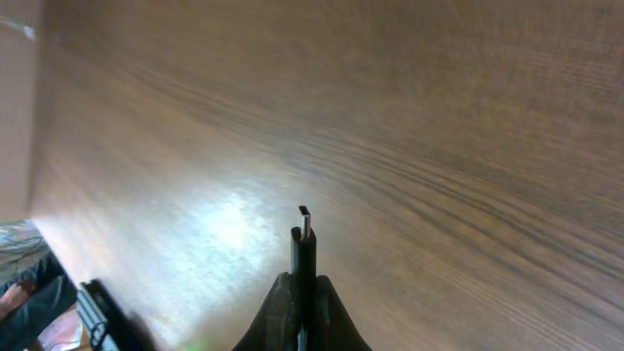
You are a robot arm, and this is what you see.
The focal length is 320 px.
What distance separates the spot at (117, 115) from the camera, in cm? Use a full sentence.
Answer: Seen from the camera, the spot at (117, 115) lies at a depth of 43.1 centimeters.
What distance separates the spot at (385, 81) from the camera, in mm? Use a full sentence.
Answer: In this image, the depth of the spot at (385, 81) is roughly 211 millimeters.
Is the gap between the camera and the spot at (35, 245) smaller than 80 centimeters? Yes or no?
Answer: no
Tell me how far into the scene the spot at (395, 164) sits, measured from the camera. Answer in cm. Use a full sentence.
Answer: The range from the camera to the spot at (395, 164) is 20.9 centimeters.
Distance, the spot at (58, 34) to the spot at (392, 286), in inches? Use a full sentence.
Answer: The distance from the spot at (58, 34) to the spot at (392, 286) is 26.5 inches.
